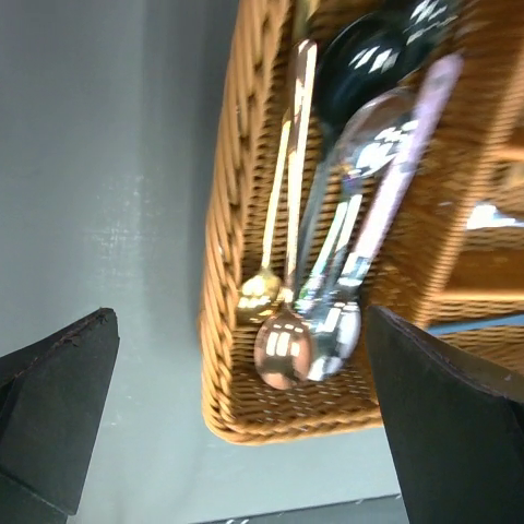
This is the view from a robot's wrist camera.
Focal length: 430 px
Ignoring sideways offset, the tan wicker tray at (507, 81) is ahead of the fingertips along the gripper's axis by 10 cm.
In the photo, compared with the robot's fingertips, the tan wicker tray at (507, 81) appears higher.
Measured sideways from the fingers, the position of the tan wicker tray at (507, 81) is 12 cm right.
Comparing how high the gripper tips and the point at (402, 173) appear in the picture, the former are lower.
